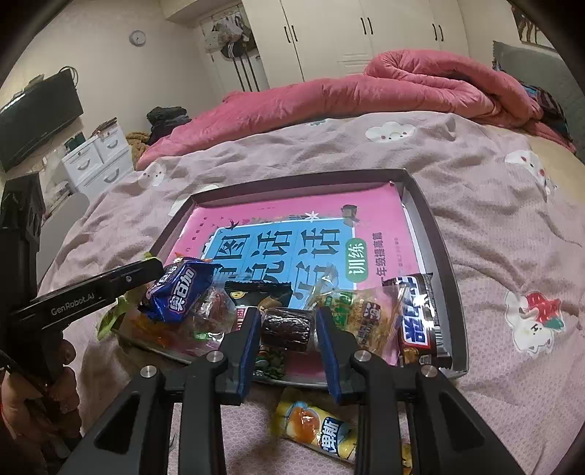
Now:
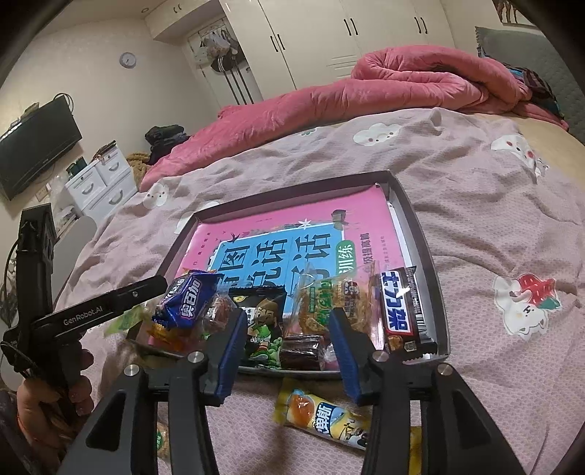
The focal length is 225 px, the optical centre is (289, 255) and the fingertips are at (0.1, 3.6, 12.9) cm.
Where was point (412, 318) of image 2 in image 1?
[430, 329]
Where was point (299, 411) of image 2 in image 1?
[302, 426]
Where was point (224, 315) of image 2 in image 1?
[219, 313]
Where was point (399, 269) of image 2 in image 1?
[416, 275]
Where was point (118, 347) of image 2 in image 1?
[102, 337]
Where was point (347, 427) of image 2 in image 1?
[356, 446]
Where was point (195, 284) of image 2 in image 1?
[188, 273]
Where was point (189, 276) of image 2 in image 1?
[182, 264]
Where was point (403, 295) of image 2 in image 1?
[421, 304]
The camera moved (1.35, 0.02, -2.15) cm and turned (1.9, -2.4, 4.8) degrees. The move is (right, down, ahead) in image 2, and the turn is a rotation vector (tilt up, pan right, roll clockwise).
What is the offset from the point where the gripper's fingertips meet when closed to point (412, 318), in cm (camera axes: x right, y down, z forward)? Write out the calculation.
In image 1: (430, 329)
Lens distortion: too large to triangulate
Depth by eye ≈ 13.1 cm
Right of the camera ≈ 8.2 cm
Down from the camera ≈ 4.2 cm
Offset = (right, down, depth) - fingertips = (8.2, 4.2, 13.1) - (0.1, 3.6, 12.9) = (8.1, 0.6, 0.2) cm
Between the fingers? no
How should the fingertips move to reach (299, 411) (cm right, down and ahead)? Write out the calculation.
In image 1: (302, 426)
Lens distortion: too large to triangulate
Depth by eye ≈ 12.1 cm
Right of the camera ≈ 0.6 cm
Down from the camera ≈ 10.2 cm
Offset = (right, down, depth) - fingertips = (0.6, 10.2, 12.1) - (0.1, 3.6, 12.9) = (0.5, 6.6, -0.8) cm
Between the fingers? no
